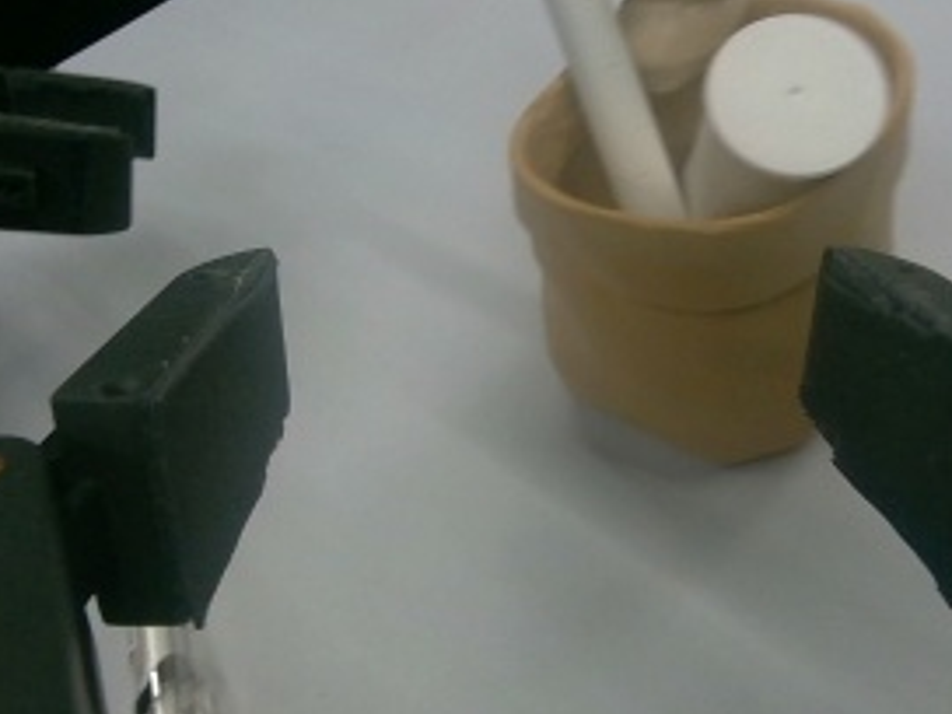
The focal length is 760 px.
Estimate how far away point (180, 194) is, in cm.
30.3
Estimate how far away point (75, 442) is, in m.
0.067
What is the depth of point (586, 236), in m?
0.129
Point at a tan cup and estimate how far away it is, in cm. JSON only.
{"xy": [677, 295], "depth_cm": 12.9}
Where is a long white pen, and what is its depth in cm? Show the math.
Pixel: (603, 75)
Edges: (570, 58), (622, 39)
Span in the image = sqrt((622 - 570)^2 + (58 - 39)^2) = 55 px
Real span ≈ 1.1 cm
Distance from the camera = focal length * real span / span in the image = 760 * 1.1 / 55 = 15.2 cm
